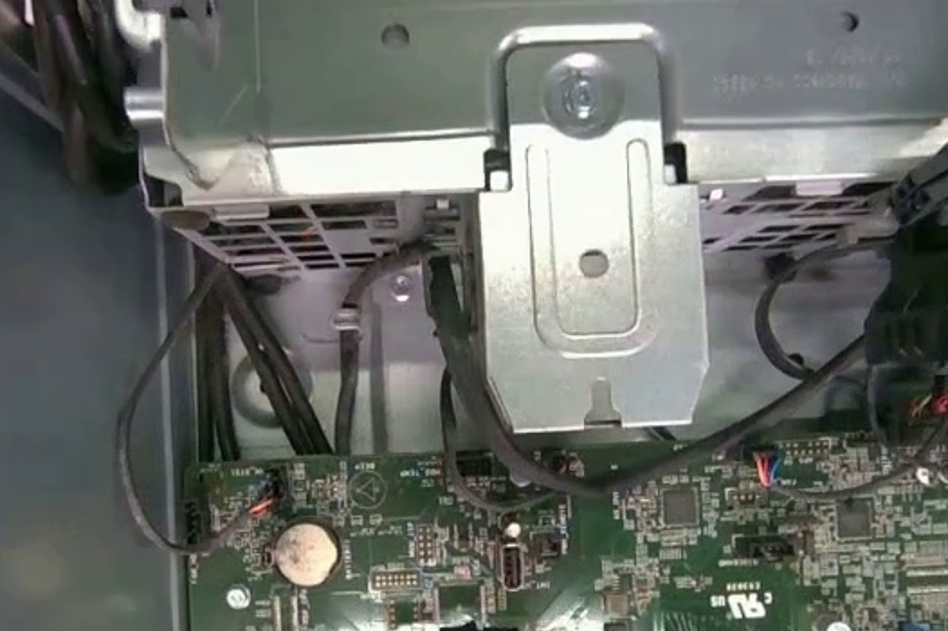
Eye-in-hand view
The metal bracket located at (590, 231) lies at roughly 15.6 centimeters from the camera.
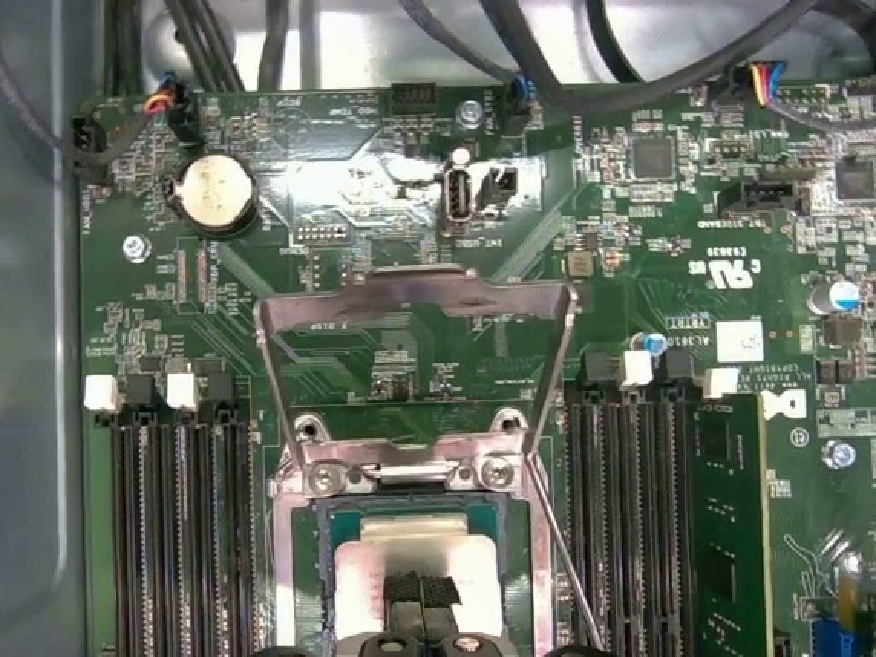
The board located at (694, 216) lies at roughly 17.2 centimeters from the camera.
